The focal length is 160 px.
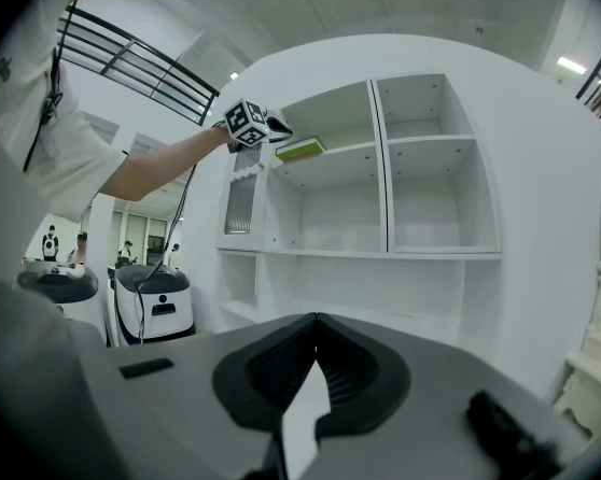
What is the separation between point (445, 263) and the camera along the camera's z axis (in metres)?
0.462

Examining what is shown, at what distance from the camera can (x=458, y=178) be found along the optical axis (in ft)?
1.297

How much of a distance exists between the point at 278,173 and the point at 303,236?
12.07 inches

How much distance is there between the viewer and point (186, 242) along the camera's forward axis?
5.057ft

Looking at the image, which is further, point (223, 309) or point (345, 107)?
point (223, 309)

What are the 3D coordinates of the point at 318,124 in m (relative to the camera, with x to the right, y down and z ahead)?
(0.079, -0.575, 0.695)

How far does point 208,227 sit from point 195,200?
50.1 cm

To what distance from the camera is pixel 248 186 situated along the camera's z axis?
645mm

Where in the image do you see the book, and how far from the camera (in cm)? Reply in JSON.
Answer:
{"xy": [299, 147], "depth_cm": 48.0}

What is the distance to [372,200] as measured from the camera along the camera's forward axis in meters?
0.614

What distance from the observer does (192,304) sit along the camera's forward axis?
1.364m

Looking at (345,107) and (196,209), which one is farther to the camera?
(196,209)

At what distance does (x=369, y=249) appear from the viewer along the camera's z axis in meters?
0.608

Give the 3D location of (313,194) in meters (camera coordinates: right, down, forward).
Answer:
(0.063, -0.220, 0.760)

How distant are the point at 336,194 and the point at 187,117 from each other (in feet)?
7.967

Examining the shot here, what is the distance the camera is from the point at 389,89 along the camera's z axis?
420mm

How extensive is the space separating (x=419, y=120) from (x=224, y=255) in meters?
1.103

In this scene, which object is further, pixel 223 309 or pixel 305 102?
pixel 223 309
